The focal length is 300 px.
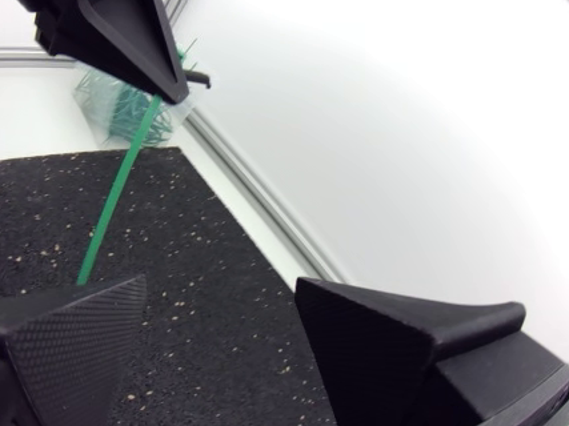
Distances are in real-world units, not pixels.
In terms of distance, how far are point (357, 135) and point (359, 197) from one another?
11.0cm

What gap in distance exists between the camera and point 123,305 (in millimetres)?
76

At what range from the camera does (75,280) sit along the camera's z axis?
0.853 ft

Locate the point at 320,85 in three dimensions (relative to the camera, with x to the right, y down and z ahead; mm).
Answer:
(74, -234, 529)

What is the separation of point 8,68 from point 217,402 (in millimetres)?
739

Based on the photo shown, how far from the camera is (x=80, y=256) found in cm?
28.3

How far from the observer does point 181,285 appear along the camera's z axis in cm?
35.3

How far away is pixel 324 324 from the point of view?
0.294ft

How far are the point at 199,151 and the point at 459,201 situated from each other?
51.8 cm

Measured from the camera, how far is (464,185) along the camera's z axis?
1.428 ft

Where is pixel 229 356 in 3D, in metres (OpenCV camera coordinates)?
(-0.059, 0.171, 0.328)

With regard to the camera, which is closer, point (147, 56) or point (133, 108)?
point (147, 56)

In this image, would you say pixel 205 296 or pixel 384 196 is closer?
pixel 205 296

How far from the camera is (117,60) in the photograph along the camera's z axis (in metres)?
0.12

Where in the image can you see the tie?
(113, 200)

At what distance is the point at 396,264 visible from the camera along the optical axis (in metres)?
0.52

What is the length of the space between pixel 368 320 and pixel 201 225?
0.41 meters

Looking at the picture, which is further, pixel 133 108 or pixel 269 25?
pixel 269 25
